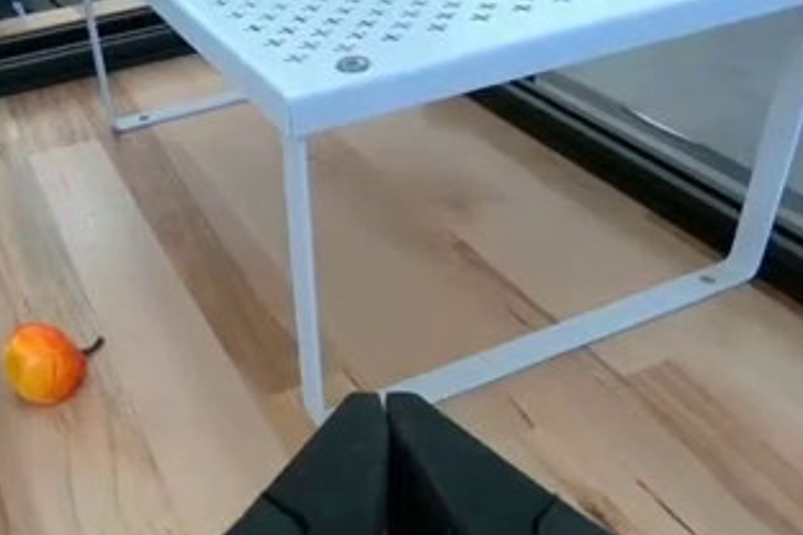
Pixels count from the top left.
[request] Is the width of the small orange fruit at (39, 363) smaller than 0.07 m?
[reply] Yes
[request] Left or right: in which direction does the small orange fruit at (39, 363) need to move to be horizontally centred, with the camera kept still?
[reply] Right
